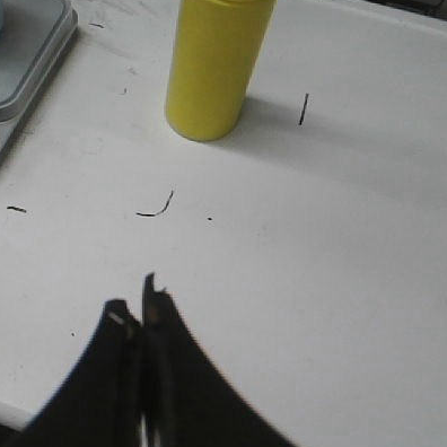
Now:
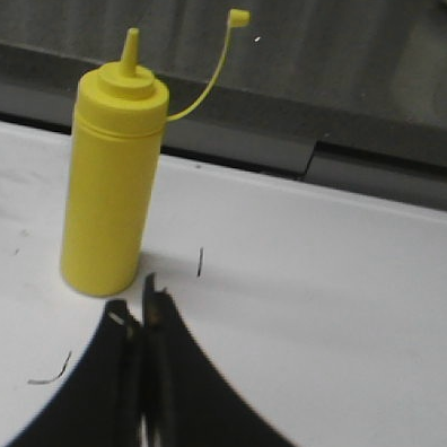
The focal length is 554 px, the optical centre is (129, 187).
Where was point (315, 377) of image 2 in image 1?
[396, 231]
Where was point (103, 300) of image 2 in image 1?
[202, 145]
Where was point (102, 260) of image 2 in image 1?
[204, 111]
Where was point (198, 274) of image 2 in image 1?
[299, 123]
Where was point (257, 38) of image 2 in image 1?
out of view
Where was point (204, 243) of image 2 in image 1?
[311, 87]
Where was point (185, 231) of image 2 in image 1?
[291, 74]
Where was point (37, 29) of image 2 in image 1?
out of view
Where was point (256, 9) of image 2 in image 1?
out of view
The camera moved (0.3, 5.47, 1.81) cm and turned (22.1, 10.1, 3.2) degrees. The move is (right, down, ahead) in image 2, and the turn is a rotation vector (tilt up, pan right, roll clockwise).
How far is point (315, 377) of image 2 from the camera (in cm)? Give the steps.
In image 1: (396, 231)
Lens distortion: small
With the camera's turn undone = (396, 231) rotated by (-22.1, -10.1, -3.2) degrees = (312, 440)
Disparity in y = 440 − 377 = 63 px
Pixels from centre = 440 − 187 = 253 px
Depth = (focal length × move down − pixels from centre × move ahead) / disparity = (554 × 5.47 − 253 × 1.81) / 63 = (3030.38 − 457.93) / 63 = 2572.45 / 63 = 40.8 cm
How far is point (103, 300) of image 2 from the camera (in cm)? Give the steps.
In image 1: (202, 145)
Lens distortion: small
With the camera's turn undone = (202, 145) rotated by (-22.1, -10.1, -3.2) degrees = (107, 363)
Disparity in y = 363 − 300 = 63 px
Pixels from centre = 363 − 187 = 176 px
Depth = (focal length × move down − pixels from centre × move ahead) / disparity = (554 × 5.47 − 176 × 1.81) / 63 = (3030.38 − 318.56) / 63 = 2711.82 / 63 = 43.0 cm
